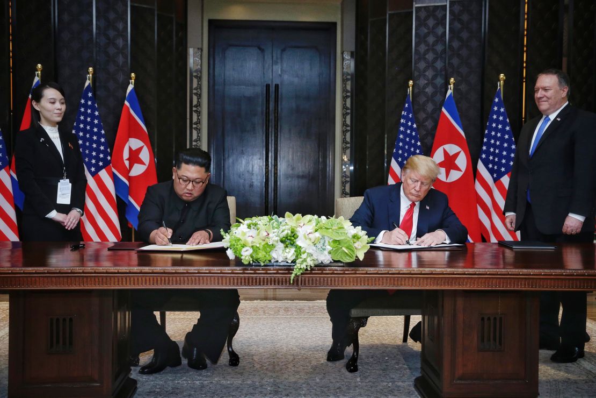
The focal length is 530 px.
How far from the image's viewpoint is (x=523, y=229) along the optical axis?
3.19 m

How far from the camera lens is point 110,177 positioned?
14.3 feet

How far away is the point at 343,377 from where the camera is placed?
2.52m

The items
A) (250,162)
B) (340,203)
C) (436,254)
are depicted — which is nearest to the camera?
(436,254)

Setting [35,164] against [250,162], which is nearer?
[35,164]

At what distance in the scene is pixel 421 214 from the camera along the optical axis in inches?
111

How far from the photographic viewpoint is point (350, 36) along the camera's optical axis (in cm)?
613

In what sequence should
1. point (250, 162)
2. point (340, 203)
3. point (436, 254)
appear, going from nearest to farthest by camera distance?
point (436, 254) → point (340, 203) → point (250, 162)

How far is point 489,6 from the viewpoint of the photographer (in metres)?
4.78

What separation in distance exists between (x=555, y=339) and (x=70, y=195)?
9.80 feet

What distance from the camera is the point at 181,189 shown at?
2.76 metres

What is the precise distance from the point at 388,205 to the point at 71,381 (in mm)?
1732

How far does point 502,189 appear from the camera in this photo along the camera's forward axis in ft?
14.5

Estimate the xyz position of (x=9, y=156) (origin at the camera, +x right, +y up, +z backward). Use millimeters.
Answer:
(-2453, 363, -4477)

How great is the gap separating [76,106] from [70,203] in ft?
5.56

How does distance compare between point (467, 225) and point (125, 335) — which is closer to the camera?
point (125, 335)

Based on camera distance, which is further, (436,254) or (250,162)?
(250,162)

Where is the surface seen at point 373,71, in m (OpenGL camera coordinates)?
(0.75, 1.27, -5.25)

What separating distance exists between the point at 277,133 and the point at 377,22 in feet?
5.81

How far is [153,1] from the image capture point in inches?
192

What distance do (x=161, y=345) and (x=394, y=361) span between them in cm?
120

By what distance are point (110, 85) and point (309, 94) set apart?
242cm

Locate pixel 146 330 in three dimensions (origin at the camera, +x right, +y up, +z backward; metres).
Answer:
(-0.72, -0.63, -2.51)
